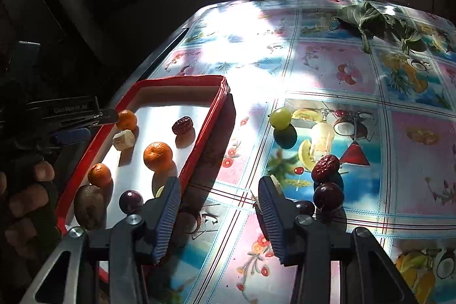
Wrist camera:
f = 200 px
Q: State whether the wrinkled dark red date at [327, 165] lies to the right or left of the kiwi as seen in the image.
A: right
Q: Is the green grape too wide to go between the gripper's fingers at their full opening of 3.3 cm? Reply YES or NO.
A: NO
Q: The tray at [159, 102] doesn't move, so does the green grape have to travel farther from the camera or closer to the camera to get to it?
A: farther
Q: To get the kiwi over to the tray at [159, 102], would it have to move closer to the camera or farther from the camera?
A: farther
